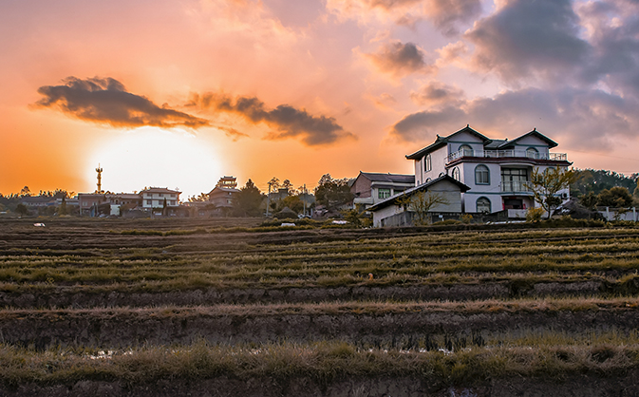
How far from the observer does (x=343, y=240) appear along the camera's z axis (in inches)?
1418

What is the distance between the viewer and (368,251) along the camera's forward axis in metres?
29.4

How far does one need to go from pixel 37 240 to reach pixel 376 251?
2959cm

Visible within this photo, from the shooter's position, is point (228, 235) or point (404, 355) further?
point (228, 235)

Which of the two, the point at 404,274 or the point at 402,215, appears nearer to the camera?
the point at 404,274

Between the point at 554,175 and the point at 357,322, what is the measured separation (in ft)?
126

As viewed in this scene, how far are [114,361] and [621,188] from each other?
215 ft

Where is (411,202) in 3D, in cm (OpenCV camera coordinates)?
(884, 64, 4805)

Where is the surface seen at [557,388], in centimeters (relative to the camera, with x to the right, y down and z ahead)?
(436, 354, 891)

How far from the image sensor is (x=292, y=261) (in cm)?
2625

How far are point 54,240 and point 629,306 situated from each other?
133 ft

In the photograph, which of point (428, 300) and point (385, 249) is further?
point (385, 249)

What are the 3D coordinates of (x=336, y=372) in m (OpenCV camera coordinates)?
(0.32, 3.38, 9.03)

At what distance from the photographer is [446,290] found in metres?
19.2

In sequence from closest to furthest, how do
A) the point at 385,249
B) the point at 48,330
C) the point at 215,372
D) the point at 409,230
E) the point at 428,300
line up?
1. the point at 215,372
2. the point at 48,330
3. the point at 428,300
4. the point at 385,249
5. the point at 409,230

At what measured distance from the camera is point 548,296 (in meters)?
18.0

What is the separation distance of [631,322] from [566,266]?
835cm

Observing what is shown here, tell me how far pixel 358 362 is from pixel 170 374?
3652 mm

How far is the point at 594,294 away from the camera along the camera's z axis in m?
18.6

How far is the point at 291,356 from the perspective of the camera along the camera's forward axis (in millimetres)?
9175

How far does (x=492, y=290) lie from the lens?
19028mm

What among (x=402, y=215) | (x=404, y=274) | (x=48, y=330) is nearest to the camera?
(x=48, y=330)

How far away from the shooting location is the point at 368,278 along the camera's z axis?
2083 cm
